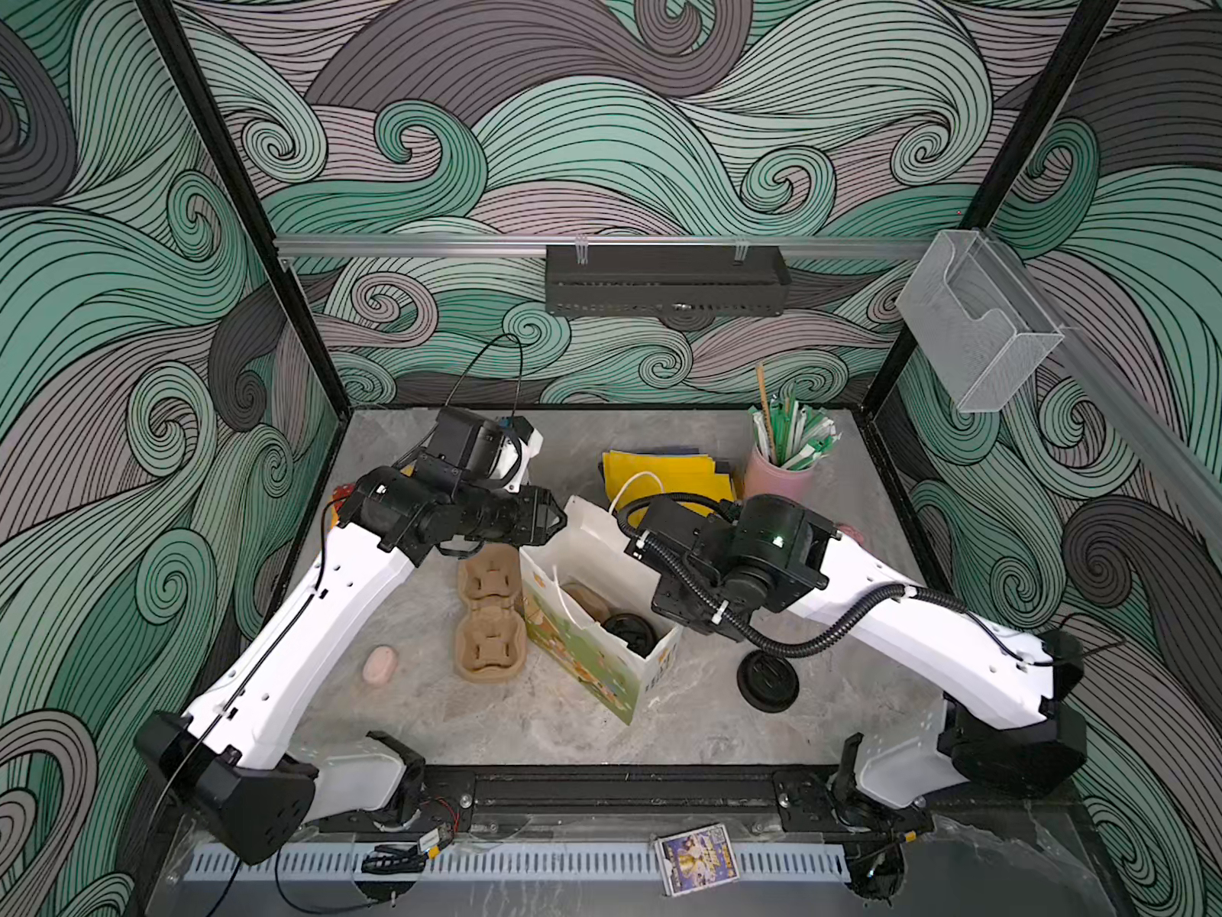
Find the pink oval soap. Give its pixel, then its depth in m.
(379, 664), 0.848 m
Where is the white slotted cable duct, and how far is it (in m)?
(551, 861), 0.711 m
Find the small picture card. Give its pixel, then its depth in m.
(693, 859), 0.693 m
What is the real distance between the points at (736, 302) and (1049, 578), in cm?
61.9
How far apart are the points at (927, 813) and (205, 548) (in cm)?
108.2
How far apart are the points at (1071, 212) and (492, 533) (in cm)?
89.9
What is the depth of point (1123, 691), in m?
0.70
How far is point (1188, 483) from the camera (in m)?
0.59
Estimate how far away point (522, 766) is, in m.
0.79
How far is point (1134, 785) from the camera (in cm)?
68.3
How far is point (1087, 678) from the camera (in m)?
0.75
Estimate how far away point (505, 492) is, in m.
0.62
